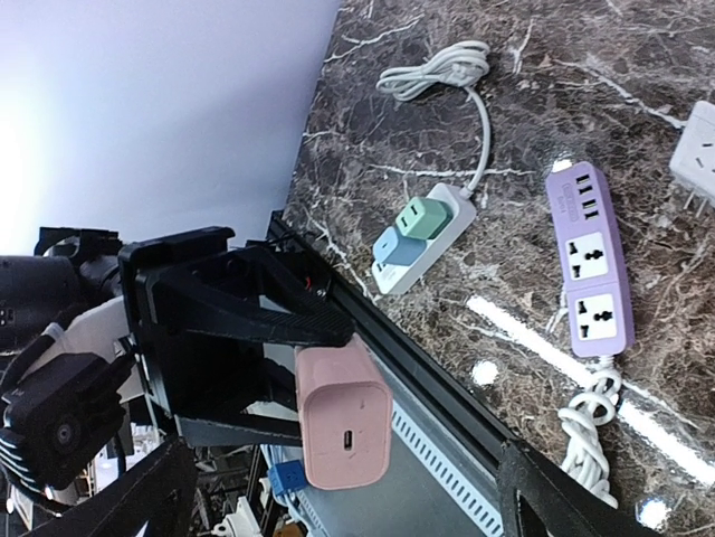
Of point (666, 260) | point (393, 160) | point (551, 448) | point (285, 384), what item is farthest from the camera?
point (393, 160)

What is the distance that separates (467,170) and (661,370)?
29.0 centimetres

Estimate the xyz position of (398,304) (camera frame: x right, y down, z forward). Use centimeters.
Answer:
(6.8, 4.7, 50.5)

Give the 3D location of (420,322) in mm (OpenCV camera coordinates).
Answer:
(92, 66, 469)

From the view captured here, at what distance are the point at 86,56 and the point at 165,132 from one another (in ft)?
0.757

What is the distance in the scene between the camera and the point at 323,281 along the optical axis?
2.154 feet

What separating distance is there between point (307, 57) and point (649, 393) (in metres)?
0.821

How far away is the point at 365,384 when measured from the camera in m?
0.107

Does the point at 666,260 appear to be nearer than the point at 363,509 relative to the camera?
Yes

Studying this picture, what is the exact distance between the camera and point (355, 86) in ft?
1.992

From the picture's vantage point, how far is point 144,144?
66.3 cm

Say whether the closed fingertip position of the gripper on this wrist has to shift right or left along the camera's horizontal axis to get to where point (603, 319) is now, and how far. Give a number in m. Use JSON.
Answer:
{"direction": "right", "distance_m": 0.201}

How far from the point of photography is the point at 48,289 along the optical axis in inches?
6.54

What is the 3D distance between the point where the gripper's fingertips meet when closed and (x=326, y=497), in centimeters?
65.6

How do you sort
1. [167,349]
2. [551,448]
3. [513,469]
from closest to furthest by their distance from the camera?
[513,469] → [167,349] → [551,448]

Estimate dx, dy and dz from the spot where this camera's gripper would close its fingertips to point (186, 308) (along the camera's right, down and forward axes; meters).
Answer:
(-0.063, -0.037, 0.045)

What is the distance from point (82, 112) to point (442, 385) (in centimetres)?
77.0

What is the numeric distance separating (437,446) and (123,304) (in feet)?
1.301

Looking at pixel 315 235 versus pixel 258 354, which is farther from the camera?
pixel 315 235

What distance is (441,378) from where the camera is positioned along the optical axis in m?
0.434

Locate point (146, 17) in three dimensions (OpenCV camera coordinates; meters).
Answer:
(-0.377, -0.474, 0.546)

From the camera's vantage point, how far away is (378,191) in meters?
0.548

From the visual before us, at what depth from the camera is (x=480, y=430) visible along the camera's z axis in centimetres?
37.8

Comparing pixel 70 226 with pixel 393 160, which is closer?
pixel 393 160

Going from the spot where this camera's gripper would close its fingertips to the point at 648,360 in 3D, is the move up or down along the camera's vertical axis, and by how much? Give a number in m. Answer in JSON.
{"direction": "down", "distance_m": 0.022}

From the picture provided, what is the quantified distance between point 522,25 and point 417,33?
0.184 m

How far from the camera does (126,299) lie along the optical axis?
0.505 ft
